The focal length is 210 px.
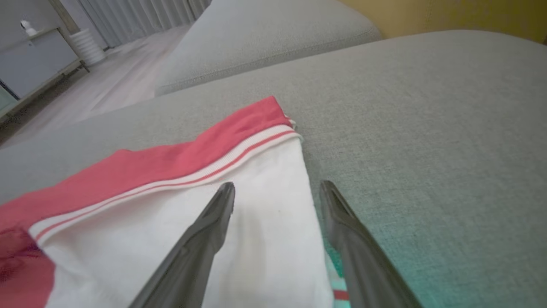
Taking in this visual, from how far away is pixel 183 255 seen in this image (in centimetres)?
6.8

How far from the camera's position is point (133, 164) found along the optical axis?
0.17 metres

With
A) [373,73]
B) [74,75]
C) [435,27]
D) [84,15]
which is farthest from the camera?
[84,15]

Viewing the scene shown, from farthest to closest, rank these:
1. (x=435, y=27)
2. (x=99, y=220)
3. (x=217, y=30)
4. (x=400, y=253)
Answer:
(x=217, y=30) → (x=435, y=27) → (x=99, y=220) → (x=400, y=253)

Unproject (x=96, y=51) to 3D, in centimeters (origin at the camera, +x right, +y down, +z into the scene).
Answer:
(-217.1, -145.8, 247.3)

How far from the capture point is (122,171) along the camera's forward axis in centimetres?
16.4

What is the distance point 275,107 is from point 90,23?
166.44 inches

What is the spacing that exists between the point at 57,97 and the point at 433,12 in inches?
111.45

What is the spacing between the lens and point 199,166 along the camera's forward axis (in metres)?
0.15

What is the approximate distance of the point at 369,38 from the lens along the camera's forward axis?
0.44 metres

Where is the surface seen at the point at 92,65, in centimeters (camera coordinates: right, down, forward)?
(-221.9, -129.4, 248.5)

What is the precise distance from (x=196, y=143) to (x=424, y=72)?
22.3cm

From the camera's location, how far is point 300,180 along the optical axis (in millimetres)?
120

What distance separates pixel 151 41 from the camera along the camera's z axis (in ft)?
8.66

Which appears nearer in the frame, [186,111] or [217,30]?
[186,111]

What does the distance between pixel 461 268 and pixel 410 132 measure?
9.1 centimetres

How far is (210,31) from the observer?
585 millimetres

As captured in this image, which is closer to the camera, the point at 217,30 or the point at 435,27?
the point at 435,27

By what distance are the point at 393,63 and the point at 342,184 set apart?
18.0 centimetres

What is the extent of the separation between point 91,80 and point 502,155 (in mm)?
2888

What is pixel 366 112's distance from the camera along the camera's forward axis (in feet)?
0.56

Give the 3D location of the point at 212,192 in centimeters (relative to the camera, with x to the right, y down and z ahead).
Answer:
(-3.8, 1.3, 12.9)
